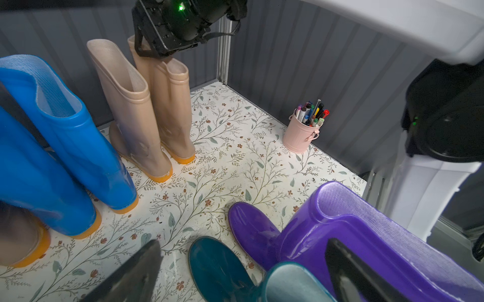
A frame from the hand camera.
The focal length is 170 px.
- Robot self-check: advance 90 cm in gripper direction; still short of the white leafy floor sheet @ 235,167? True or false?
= false
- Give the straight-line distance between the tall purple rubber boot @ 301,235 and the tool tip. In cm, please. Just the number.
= 14.0
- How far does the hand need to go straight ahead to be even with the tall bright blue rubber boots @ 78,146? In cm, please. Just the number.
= 13.4
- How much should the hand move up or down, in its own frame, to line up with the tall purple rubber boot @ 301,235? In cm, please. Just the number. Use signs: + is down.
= 9.1
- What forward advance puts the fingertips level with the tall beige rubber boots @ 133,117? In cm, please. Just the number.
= 20.0
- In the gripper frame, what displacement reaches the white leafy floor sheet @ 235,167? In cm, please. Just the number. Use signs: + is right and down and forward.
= [-1.9, 18.5, 37.3]
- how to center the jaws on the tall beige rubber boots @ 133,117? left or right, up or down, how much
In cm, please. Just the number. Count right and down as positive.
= [-17.2, -1.1]
